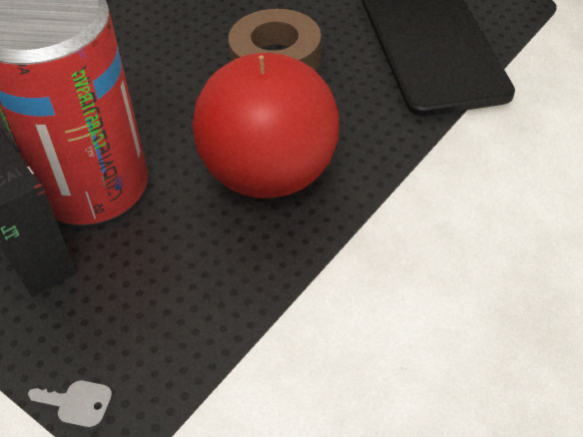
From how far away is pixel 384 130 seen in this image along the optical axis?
1.590ft

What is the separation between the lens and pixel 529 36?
54.2 cm

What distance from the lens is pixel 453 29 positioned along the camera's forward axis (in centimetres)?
53.6

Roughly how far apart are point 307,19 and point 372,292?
8.50 inches

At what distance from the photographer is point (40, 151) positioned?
39.2cm

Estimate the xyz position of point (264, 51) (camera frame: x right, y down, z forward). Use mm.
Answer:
(-18, -110, 509)

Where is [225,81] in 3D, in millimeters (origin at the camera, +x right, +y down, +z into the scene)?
(-35, -72, 409)

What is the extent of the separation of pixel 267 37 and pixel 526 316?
264mm

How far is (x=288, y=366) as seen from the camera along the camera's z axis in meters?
0.381

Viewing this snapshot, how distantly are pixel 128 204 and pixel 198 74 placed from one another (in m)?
0.128

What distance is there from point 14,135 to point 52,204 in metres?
0.048

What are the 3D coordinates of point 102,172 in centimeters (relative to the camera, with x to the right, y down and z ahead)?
(-10.0, -2.5, 41.0)

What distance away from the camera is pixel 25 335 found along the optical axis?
0.394m

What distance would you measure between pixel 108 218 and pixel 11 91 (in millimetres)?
98

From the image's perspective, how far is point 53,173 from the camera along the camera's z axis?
1.324ft

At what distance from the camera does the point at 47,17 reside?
36.4 centimetres

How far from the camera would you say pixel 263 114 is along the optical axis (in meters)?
0.395
